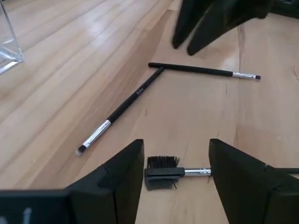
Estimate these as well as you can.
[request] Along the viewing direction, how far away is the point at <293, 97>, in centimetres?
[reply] 24
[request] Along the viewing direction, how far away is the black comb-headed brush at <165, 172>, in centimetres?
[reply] 16
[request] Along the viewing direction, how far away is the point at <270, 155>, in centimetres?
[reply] 18
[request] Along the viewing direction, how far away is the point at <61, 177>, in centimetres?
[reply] 15
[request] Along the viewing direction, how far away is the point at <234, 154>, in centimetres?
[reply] 8
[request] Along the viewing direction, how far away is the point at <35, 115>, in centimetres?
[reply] 19
